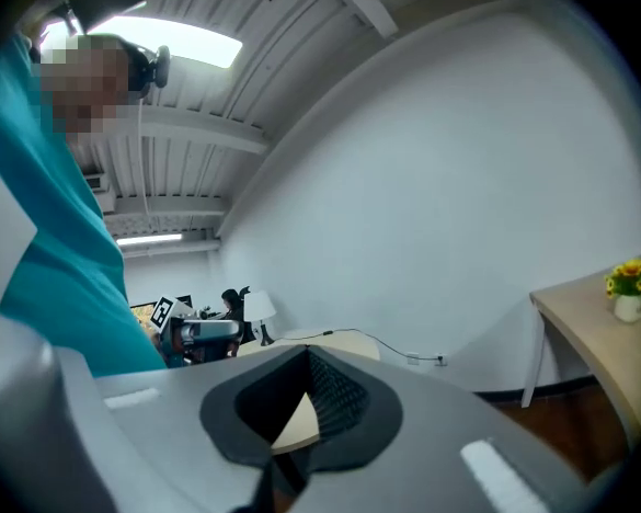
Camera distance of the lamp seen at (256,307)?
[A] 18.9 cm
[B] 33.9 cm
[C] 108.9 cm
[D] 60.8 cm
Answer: C
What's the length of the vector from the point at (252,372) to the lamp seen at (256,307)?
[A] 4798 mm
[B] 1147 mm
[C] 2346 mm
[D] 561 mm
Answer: B
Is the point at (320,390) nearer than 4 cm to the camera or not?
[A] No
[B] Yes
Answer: A
